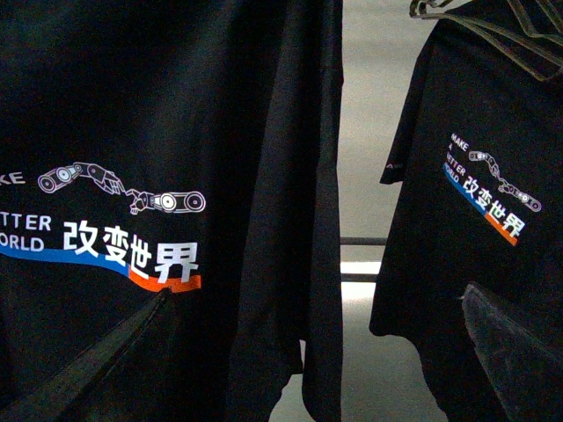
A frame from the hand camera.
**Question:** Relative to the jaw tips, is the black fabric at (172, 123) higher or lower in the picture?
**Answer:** Higher

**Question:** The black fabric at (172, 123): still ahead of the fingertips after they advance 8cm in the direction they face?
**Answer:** Yes

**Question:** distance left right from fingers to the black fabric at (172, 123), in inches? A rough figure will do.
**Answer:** 3in left

